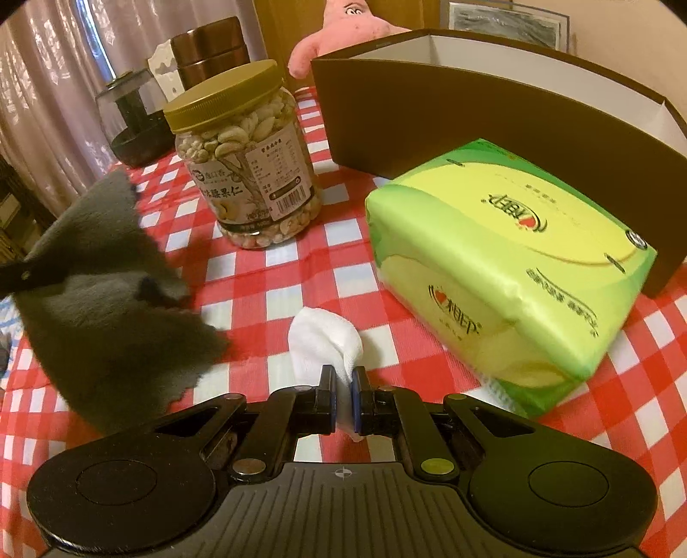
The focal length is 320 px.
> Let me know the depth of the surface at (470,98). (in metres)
0.176
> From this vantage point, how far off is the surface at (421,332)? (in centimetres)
19.2
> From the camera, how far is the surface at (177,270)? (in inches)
10.6
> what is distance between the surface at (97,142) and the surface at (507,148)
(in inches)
71.9
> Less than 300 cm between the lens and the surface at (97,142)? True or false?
True
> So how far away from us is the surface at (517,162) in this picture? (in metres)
0.152
